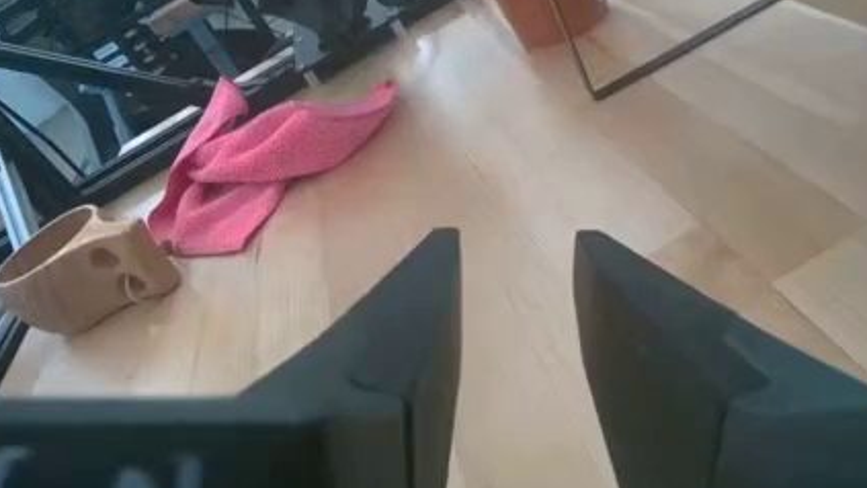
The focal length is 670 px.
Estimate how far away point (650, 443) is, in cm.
7.5
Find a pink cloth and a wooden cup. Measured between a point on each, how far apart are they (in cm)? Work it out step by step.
Pink cloth: at (240, 160), depth ≈ 53.6 cm
Wooden cup: at (89, 267), depth ≈ 48.3 cm
Gap across the image ≈ 12.1 cm
Depth gap = 53.6 - 48.3 = 5.3 cm
Distance = √(gap across the image² + depth gap²) = √(12.1² + 5.3²) = 13.2 cm
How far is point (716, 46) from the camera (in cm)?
42.7
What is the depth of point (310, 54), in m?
0.731
